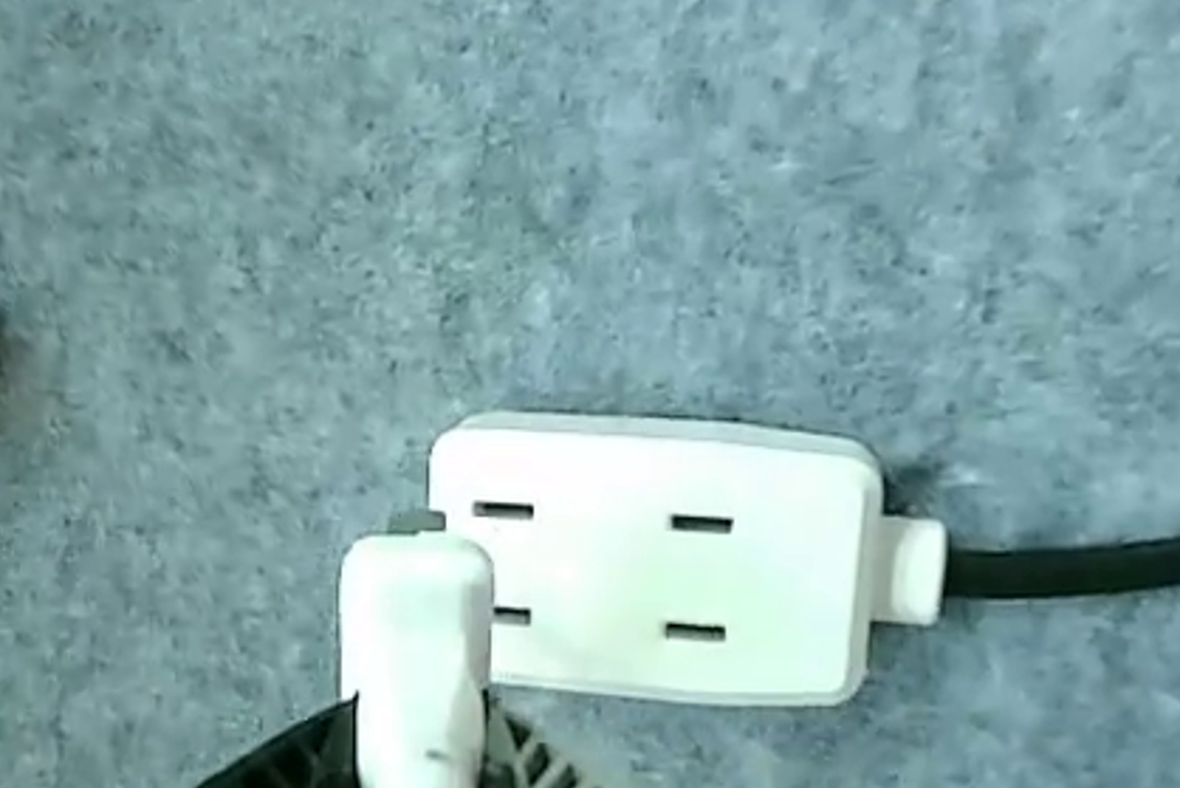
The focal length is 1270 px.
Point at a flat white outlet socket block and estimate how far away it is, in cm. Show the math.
Location: (670, 566)
Edges: (678, 702), (693, 423)
Size in pixels = √((693 - 678)² + (702 - 423)²) = 279 px
True size ≈ 3.1 cm
Depth = focal length · true size / size in pixels = 1270 · 3.1 / 279 = 14.1 cm
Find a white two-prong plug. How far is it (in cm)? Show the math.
Location: (419, 679)
Edges: (357, 747), (484, 747)
Size in pixels = 484 - 357 = 127 px
True size ≈ 1.3 cm
Depth = focal length · true size / size in pixels = 1270 · 1.3 / 127 = 13.0 cm
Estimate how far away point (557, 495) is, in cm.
14.2
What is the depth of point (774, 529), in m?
0.14
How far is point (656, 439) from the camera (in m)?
0.14
